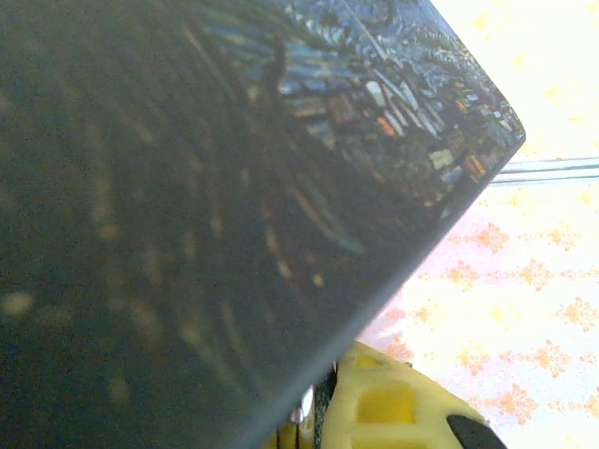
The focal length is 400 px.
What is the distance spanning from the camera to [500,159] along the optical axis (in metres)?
0.10

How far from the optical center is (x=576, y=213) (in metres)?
0.72

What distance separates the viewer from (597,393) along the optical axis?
2.012ft

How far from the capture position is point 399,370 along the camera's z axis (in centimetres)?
7.8

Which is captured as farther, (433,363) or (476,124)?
(433,363)

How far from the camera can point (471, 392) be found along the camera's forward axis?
651mm

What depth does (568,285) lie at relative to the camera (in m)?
0.68

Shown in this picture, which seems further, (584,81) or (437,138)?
(584,81)

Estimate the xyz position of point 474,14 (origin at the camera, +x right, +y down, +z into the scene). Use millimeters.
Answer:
(212, -254, 476)

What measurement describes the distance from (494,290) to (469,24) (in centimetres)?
44.7

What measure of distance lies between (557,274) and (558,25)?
41.6cm

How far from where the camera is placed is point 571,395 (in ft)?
2.03

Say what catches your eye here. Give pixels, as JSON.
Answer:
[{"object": "blue painted tin", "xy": [187, 182]}]

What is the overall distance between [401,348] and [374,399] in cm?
67.9

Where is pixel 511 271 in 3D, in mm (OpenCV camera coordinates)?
(383, 85, 712)

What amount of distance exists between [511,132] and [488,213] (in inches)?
28.60

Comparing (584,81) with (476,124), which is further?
(584,81)

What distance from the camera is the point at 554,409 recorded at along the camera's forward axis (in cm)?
61.7
